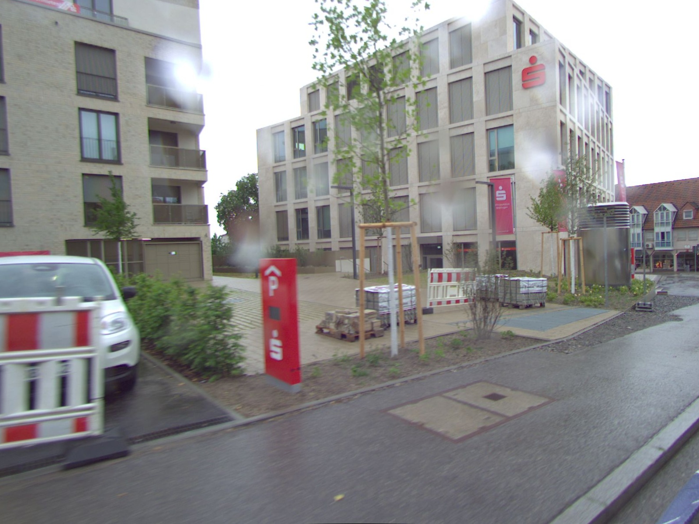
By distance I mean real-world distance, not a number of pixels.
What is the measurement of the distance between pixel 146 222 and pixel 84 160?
3658mm

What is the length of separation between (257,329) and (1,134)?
1679 cm

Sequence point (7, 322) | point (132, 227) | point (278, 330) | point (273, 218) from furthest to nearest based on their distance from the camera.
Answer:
point (273, 218), point (132, 227), point (278, 330), point (7, 322)

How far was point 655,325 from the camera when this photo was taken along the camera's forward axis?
8.83 m

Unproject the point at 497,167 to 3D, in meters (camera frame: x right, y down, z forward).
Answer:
(10.08, -6.20, 29.22)

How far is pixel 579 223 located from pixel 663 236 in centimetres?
6106

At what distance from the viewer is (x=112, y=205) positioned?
17.9m

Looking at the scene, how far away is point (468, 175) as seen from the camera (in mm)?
30331

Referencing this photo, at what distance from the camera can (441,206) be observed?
105ft

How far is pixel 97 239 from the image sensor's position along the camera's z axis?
2055cm

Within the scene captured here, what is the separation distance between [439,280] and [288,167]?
32.9m

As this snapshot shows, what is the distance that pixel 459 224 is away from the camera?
31214mm

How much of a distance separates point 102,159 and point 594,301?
2130 cm

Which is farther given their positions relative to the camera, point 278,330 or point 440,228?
point 440,228

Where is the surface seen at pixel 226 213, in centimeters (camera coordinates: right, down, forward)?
(-2227, -842, 7900)

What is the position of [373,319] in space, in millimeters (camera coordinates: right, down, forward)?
(462, 1055, 8202)

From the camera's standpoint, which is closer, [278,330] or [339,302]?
[278,330]

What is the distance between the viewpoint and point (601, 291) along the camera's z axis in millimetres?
14282

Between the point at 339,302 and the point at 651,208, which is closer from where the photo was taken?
the point at 339,302

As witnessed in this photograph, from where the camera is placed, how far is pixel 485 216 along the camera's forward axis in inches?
1172

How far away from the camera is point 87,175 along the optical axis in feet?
66.7

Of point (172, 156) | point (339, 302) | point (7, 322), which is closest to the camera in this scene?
point (7, 322)

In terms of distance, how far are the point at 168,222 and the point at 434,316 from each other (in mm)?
16770
